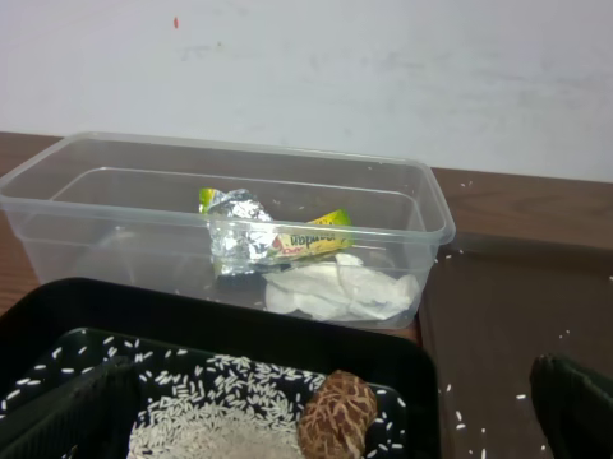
Q1. Operator question: is the black tray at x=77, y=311 to the gripper's left in this view?
A: Yes B: No
A1. A

Q2. Depth reading at the black tray?
A: 0.298 m B: 0.143 m
A2. A

